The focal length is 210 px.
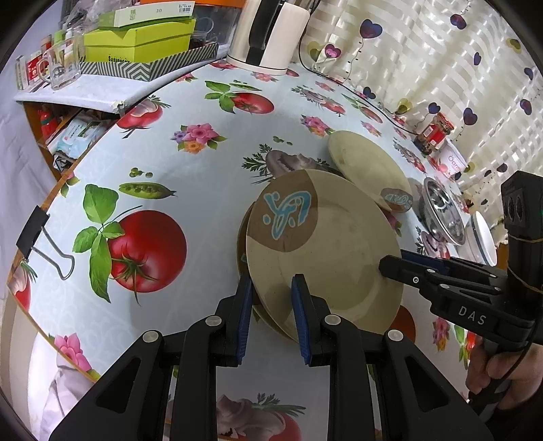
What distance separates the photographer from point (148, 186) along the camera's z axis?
0.161 meters

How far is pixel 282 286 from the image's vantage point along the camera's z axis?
12.8 centimetres

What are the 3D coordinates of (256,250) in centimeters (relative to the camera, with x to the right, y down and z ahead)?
(-0.8, 1.4, 12.7)

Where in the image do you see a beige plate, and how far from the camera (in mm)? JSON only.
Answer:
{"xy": [339, 251], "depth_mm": 166}

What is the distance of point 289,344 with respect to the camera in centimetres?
13.5

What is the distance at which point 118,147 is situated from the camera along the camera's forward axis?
16.9 centimetres

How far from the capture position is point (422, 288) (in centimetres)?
11.7

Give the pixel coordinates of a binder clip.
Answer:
(32, 232)

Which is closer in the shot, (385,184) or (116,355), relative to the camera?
(116,355)

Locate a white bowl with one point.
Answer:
[485,237]

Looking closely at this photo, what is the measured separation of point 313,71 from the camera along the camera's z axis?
1.585ft

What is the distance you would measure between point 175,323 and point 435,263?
0.716ft

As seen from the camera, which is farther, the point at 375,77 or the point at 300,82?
the point at 375,77

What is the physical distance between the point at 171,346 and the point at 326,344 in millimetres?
60

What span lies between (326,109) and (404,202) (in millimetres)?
229

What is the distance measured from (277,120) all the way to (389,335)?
278 millimetres

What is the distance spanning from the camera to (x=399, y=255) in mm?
170

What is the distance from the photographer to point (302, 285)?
4.08 inches

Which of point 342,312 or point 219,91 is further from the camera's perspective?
point 219,91

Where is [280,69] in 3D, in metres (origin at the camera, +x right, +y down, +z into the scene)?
(0.023, -0.345, 0.359)
